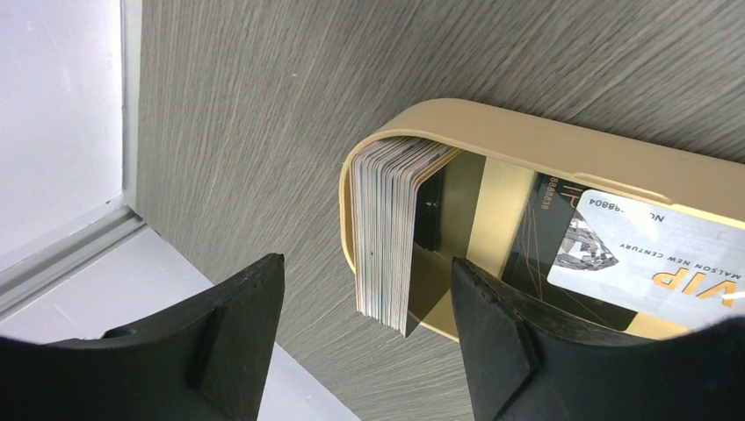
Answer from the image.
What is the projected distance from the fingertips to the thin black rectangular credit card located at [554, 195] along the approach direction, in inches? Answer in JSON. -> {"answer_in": 0.9}
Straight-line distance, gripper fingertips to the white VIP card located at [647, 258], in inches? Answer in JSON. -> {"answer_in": 4.4}
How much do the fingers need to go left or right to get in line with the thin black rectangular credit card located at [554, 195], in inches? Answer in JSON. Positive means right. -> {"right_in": 3.0}
